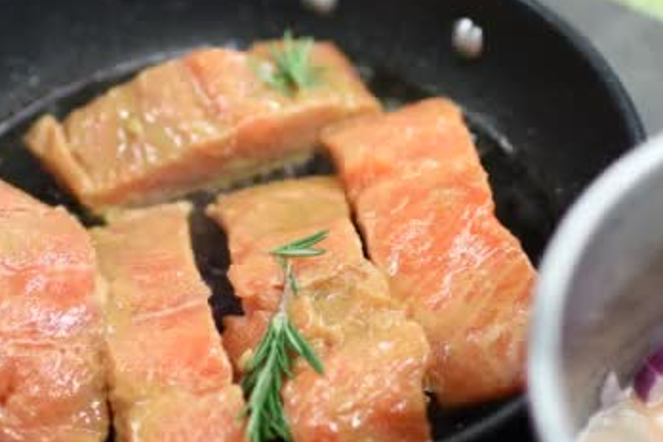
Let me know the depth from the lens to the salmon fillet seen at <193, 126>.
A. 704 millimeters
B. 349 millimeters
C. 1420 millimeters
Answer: A
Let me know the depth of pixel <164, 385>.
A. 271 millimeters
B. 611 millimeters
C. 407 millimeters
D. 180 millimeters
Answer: B
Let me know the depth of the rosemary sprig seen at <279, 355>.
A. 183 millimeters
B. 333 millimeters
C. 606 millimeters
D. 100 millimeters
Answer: C
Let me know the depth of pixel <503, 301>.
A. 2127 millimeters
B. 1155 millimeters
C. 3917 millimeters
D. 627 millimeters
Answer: D
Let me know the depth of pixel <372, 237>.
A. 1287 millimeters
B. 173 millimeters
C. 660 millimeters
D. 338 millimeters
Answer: C
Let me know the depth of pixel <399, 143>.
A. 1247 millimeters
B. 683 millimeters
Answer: B
